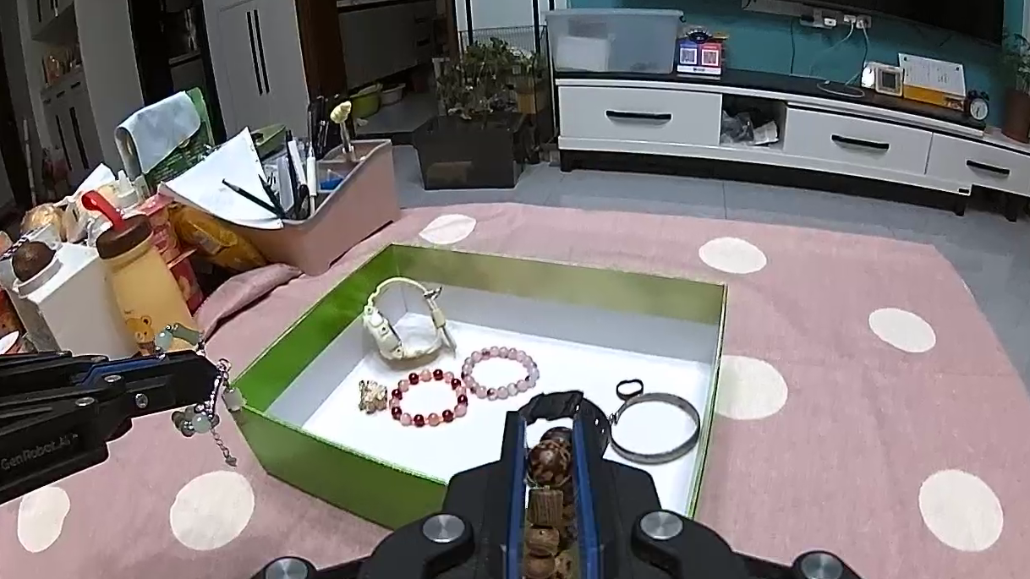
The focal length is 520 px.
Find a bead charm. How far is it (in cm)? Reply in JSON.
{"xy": [496, 391], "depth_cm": 36.5}
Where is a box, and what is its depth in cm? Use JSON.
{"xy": [590, 40], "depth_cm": 170.2}
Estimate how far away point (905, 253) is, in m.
0.50
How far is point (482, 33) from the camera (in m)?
2.03
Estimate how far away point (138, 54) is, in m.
2.52
